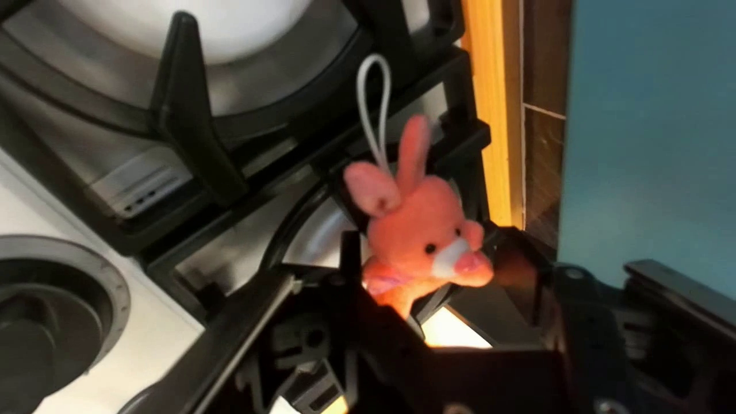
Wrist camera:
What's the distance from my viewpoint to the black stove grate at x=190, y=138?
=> The black stove grate at x=190, y=138 sits about 10.6 cm away.
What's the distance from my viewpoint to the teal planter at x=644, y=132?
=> The teal planter at x=644, y=132 sits about 14.9 cm away.
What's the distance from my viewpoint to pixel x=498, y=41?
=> Pixel x=498, y=41 sits about 19.3 cm away.
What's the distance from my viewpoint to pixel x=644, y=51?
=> Pixel x=644, y=51 sits about 13.4 cm away.
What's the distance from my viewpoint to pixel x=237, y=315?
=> Pixel x=237, y=315 sits about 10.3 cm away.
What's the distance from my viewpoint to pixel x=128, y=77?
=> Pixel x=128, y=77 sits about 10.6 cm away.
